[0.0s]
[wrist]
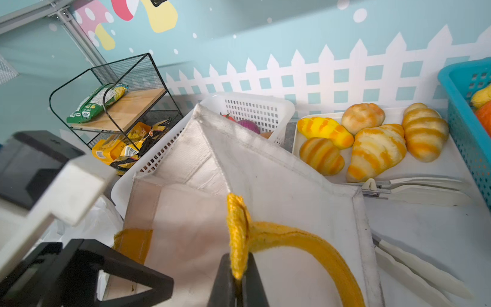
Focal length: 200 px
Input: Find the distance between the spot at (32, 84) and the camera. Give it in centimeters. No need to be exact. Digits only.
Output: 57
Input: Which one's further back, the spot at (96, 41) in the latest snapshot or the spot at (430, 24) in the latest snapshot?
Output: spot at (96, 41) in the latest snapshot
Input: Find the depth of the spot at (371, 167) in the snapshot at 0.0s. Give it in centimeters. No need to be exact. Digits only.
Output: 35
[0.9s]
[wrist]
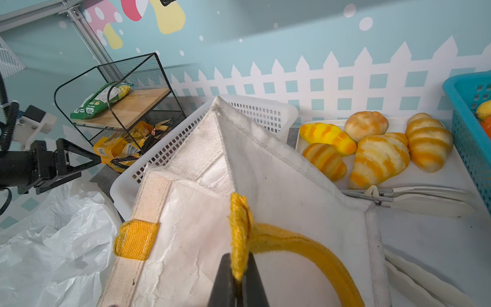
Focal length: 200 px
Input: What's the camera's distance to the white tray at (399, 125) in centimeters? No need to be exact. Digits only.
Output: 44
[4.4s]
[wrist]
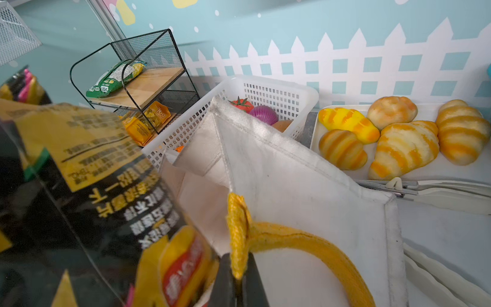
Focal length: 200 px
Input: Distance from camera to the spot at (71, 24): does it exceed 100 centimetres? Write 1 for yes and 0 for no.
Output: 0
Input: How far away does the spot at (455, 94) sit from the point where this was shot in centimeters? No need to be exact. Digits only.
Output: 39
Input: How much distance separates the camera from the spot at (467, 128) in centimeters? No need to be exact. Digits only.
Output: 33
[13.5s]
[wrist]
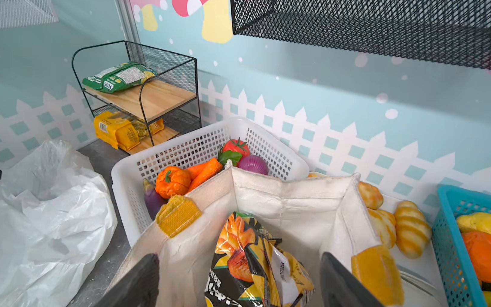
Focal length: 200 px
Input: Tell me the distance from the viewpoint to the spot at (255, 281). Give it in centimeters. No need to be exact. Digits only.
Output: 19
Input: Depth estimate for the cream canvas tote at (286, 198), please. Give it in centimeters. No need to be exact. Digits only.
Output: 23
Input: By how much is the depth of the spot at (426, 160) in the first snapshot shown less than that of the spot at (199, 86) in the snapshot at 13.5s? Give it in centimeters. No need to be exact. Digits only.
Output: 32
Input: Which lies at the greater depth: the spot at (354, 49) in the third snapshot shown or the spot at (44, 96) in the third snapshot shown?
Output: spot at (354, 49) in the third snapshot shown
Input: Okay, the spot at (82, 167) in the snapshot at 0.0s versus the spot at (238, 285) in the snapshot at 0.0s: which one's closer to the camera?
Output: spot at (238, 285) in the snapshot at 0.0s
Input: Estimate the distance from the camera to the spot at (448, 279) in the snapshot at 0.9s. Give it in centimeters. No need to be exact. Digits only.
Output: 26
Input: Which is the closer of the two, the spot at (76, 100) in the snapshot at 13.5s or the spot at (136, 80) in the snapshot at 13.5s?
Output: spot at (136, 80) in the snapshot at 13.5s
